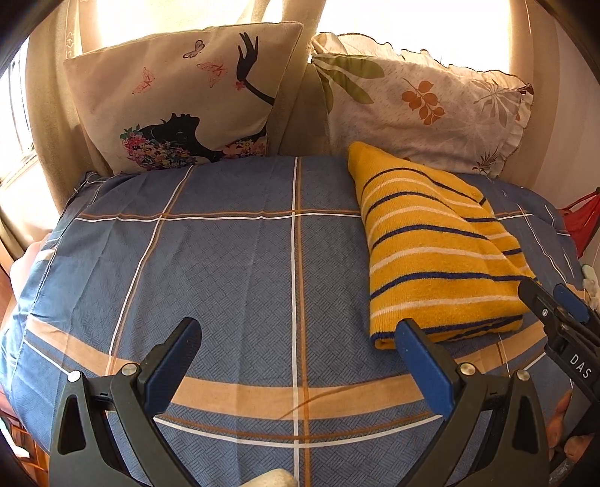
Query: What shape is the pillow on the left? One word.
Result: Rectangular
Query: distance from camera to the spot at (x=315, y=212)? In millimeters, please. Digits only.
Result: 276
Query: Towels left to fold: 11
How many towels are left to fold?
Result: There are 11 towels left to fold.
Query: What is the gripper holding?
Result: Nothing, it's empty
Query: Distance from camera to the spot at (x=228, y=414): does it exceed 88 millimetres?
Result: Yes
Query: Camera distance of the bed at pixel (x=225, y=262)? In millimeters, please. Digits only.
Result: 227
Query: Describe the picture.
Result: A folded yellow striped cloth lies on a blue checked bed cover with two printed pillows behind it, seen past open gripper jaws.
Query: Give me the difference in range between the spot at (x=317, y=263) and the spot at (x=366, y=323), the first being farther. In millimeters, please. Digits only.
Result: 40
